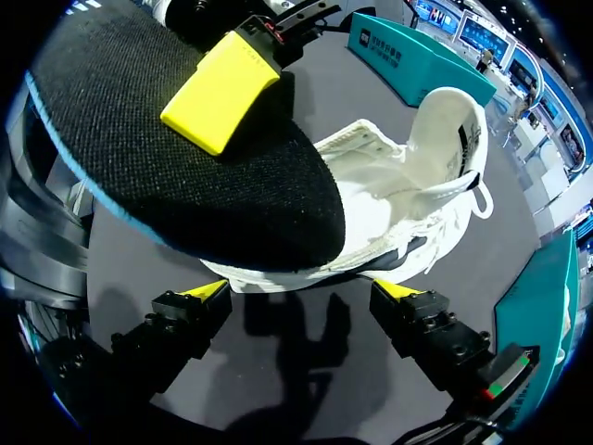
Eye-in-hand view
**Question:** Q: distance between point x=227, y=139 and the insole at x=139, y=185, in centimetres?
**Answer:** About 2.7 centimetres

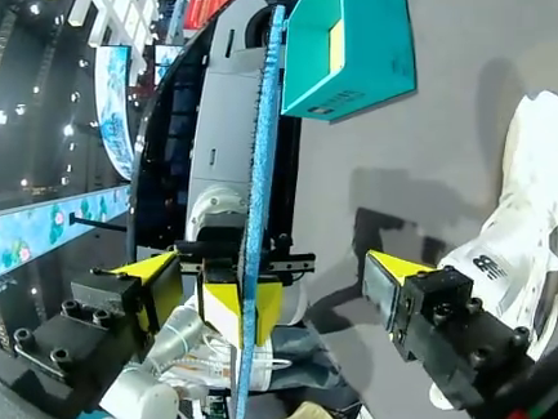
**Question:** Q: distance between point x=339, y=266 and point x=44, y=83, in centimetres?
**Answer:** About 668.4 centimetres

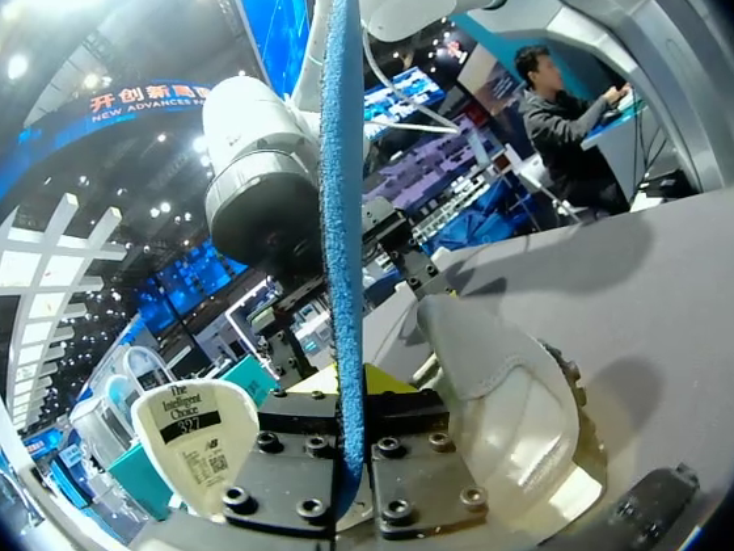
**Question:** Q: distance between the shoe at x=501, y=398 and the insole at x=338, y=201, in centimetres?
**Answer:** About 7.9 centimetres

